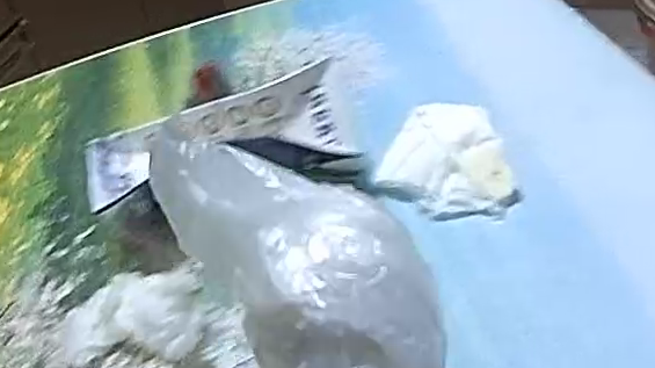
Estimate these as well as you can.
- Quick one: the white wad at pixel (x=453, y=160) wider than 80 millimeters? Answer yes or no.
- no
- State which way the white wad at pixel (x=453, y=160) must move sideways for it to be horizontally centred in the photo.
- left
